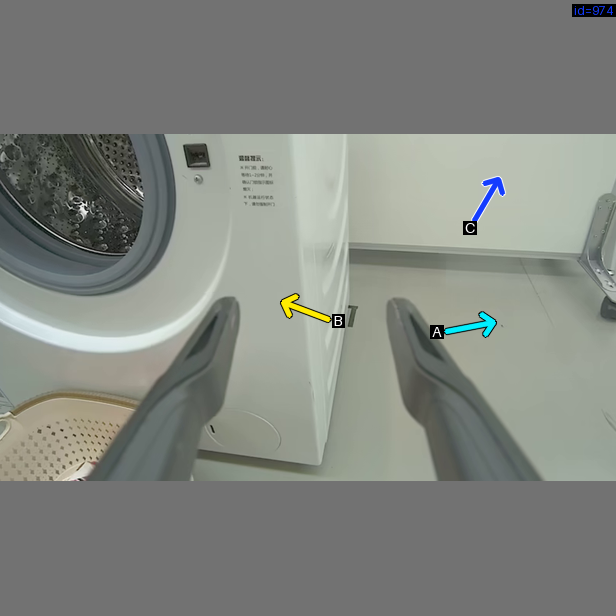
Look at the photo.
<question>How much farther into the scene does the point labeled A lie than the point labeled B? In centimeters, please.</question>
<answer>44.6</answer>
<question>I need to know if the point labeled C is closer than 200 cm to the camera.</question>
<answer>yes</answer>
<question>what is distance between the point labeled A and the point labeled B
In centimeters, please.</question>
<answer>61.8</answer>
